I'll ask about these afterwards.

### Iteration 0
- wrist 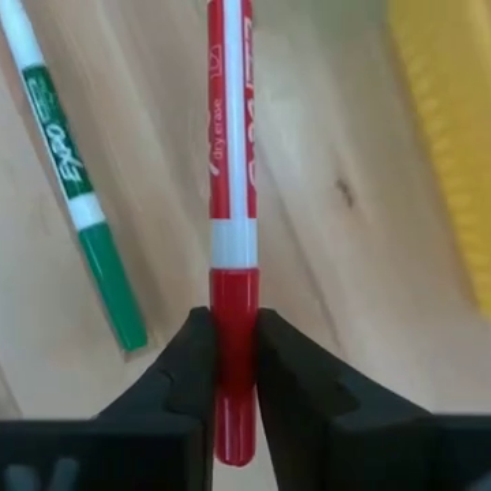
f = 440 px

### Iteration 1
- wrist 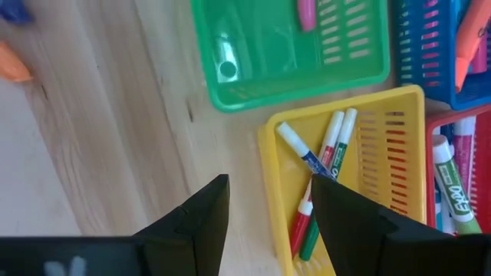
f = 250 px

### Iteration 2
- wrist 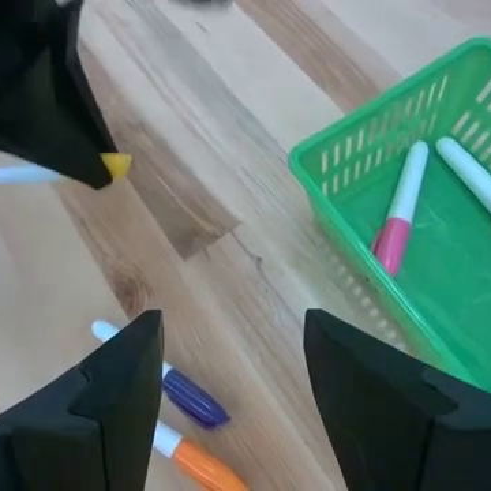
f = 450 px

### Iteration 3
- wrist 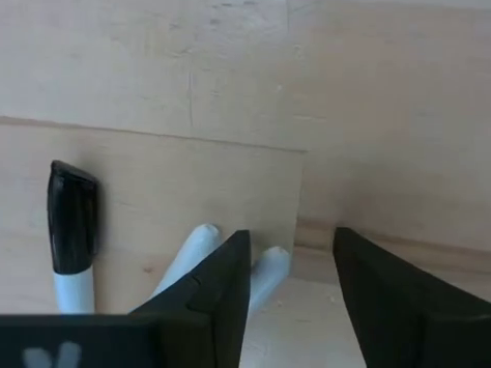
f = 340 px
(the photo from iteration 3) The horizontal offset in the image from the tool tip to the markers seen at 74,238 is 7.4 centimetres to the left.
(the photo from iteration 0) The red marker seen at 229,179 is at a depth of 9.5 centimetres.
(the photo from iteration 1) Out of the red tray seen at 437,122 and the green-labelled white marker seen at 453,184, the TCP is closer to the red tray.
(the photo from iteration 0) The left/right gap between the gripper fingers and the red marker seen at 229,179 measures 0.2 centimetres to the left.
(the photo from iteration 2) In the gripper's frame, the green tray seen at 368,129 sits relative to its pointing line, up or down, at 3.4 centimetres up.
